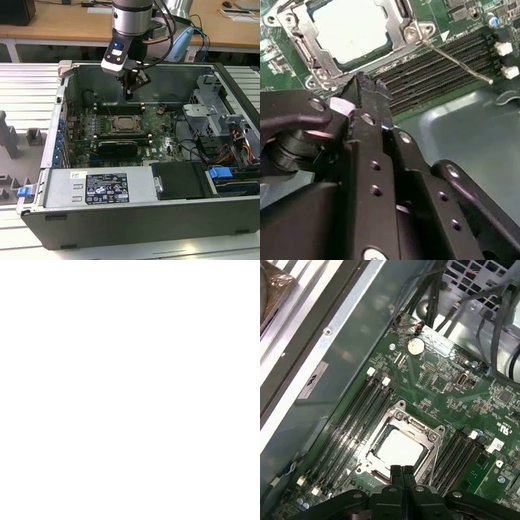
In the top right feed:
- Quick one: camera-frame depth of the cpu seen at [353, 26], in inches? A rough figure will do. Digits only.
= 9
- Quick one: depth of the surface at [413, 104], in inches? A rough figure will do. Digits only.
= 11
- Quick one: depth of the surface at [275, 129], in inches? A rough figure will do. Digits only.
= 4
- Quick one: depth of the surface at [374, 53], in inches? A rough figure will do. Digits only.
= 10
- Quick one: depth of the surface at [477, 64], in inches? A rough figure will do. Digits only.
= 10
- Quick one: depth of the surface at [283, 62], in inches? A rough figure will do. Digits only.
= 9
